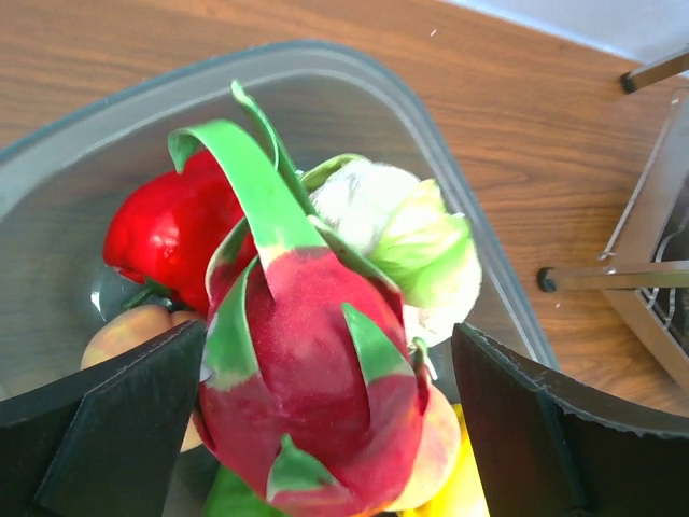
Question: Seen from the camera, does reaching the yellow pepper at (x=460, y=498) from its left put the hand between the red pepper at (x=166, y=232) and the yellow pepper at (x=460, y=498)?
Answer: yes

Question: From the viewpoint of someone looking back toward the camera, is the red pepper at (x=166, y=232) right of the yellow pepper at (x=460, y=498)?
Answer: yes

Question: Treating the image as a 2D array with row 0 at the bottom, is the red pepper at (x=166, y=232) in a lower-numbered row than the yellow pepper at (x=460, y=498)?
Answer: no

Question: Would the yellow pepper at (x=460, y=498) have a bigger row number than the red pepper at (x=166, y=232) in an image array where row 0 is the top?
Answer: yes

